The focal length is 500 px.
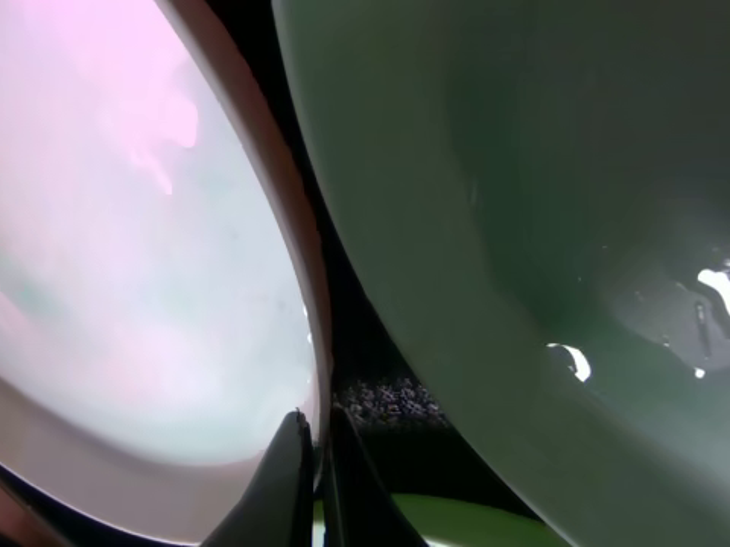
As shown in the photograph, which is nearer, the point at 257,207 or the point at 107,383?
the point at 257,207

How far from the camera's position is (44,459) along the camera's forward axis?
157 mm

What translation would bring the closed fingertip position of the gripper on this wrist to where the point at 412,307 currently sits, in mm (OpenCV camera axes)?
(19, -28, 0)

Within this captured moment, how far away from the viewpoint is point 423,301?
9.4 centimetres

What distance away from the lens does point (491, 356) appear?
0.10 metres

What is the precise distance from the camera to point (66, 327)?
0.14 meters

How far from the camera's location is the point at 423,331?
9.7 centimetres

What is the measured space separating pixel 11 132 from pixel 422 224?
94 mm

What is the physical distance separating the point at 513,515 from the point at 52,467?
14.5cm

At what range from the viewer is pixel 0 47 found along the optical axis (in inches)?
3.54

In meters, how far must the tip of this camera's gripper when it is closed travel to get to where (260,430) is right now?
0.03

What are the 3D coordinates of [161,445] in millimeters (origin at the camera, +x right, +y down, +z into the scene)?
(-62, 53, 144)

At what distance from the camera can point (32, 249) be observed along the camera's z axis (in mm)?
125

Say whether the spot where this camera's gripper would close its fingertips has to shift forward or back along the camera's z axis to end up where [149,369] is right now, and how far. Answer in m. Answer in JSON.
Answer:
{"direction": "forward", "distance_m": 0.036}

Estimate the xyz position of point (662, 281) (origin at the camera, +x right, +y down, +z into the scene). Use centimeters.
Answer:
(4.4, 0.1, 7.8)

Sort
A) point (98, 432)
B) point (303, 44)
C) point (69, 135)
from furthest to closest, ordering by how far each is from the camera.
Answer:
1. point (98, 432)
2. point (69, 135)
3. point (303, 44)

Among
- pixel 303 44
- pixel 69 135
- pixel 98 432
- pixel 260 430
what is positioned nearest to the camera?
pixel 303 44

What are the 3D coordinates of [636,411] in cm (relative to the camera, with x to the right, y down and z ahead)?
(4.6, 2.4, 9.0)

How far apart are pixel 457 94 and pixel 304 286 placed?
0.04 meters

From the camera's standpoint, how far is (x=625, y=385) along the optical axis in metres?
0.09

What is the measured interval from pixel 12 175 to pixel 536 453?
133mm

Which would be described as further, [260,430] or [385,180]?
[260,430]

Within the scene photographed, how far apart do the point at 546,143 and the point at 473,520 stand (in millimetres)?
86

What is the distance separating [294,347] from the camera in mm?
100

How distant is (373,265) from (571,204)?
0.03m

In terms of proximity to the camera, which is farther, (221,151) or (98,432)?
(98,432)

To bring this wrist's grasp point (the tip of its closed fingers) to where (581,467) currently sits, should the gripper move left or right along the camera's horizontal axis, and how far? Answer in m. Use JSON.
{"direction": "right", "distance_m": 0.051}
